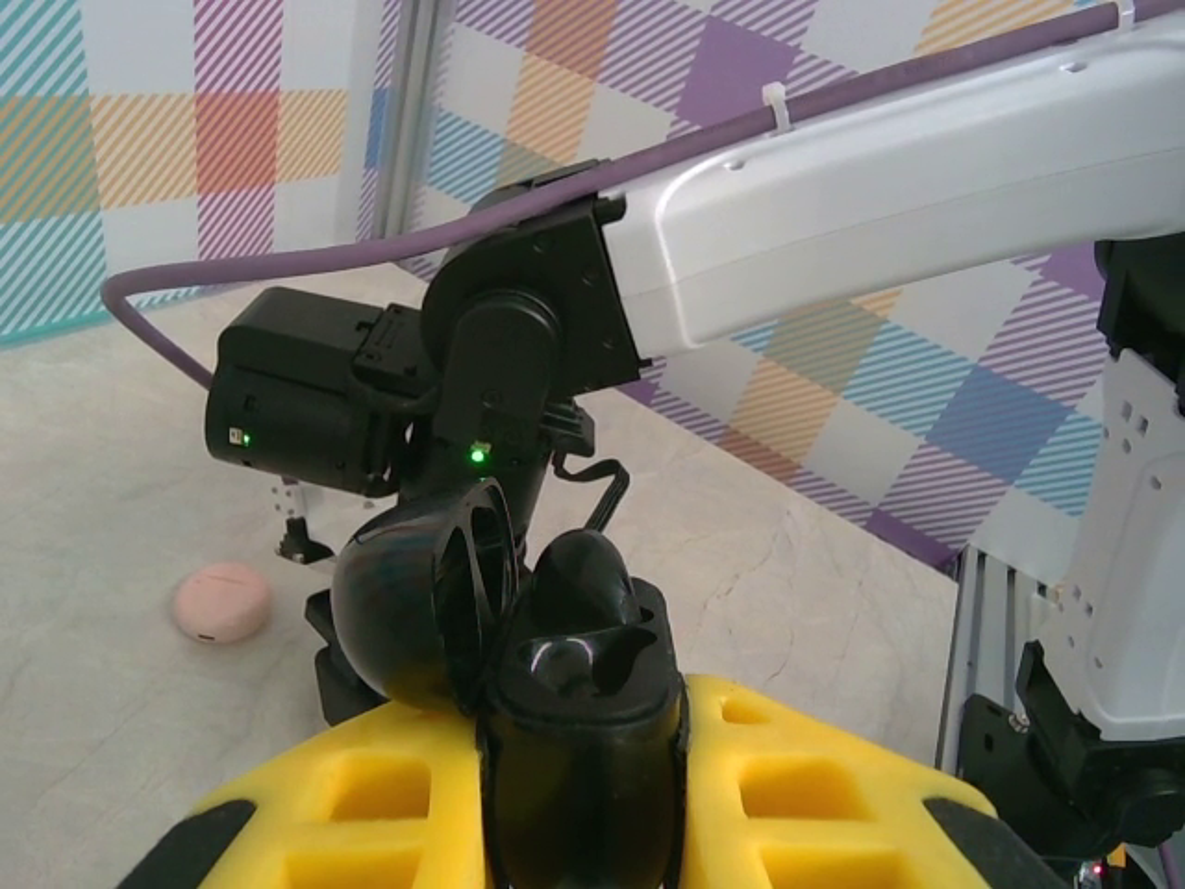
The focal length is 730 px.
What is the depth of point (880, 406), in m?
0.71
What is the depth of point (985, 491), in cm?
69.0
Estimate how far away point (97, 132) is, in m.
0.55
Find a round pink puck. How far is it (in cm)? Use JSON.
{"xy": [224, 601], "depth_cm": 40.0}
